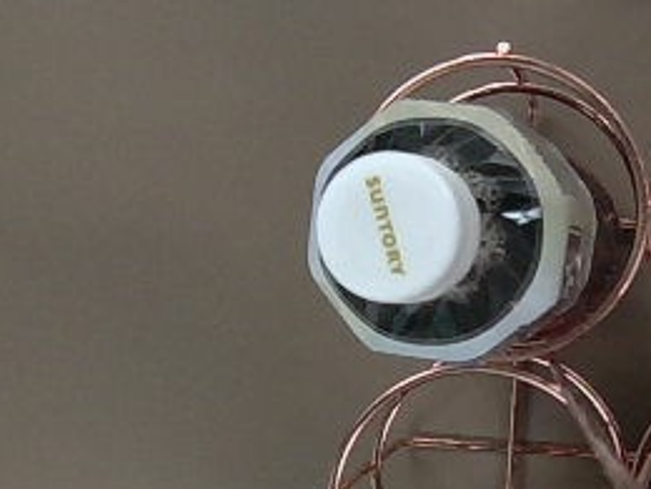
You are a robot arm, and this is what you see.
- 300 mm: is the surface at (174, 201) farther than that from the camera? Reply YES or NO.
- YES
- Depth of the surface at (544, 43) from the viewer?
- 432 mm
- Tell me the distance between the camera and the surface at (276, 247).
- 458 mm
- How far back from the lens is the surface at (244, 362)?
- 461 mm
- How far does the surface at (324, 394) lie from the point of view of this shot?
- 453 mm
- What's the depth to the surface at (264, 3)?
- 459 mm
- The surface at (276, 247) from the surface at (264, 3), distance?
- 93 mm
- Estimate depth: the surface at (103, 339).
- 475 mm
